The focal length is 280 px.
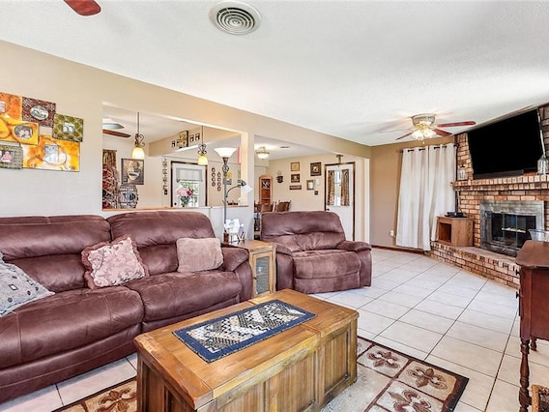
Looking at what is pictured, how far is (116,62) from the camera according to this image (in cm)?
258

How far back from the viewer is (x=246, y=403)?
1.17 m

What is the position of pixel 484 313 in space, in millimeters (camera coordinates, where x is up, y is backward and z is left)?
(-1108, -2779, -2165)

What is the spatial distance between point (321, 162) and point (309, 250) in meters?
3.86

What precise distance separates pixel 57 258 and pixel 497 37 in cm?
376

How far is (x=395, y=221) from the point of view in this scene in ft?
19.9

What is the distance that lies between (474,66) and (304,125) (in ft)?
8.32

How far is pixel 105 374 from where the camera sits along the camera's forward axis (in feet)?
6.17

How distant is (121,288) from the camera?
7.00 feet

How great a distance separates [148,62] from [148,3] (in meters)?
0.82

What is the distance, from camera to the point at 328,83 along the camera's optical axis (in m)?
2.94

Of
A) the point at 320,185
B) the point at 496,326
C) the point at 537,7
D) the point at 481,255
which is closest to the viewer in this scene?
the point at 537,7

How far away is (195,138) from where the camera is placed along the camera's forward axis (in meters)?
5.18

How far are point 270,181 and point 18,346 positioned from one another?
7.54 m

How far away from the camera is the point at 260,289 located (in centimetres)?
314

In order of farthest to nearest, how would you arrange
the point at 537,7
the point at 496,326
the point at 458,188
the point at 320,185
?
1. the point at 320,185
2. the point at 458,188
3. the point at 496,326
4. the point at 537,7

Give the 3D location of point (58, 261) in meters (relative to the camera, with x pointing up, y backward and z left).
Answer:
(-0.43, -2.21, 1.66)

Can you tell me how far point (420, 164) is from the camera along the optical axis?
5.55m

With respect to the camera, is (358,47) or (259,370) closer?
(259,370)

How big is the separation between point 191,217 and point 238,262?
797 mm

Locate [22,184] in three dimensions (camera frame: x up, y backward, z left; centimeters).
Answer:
(18, -236, 205)

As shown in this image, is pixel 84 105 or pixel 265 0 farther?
pixel 84 105

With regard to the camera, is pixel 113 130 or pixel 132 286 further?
pixel 113 130
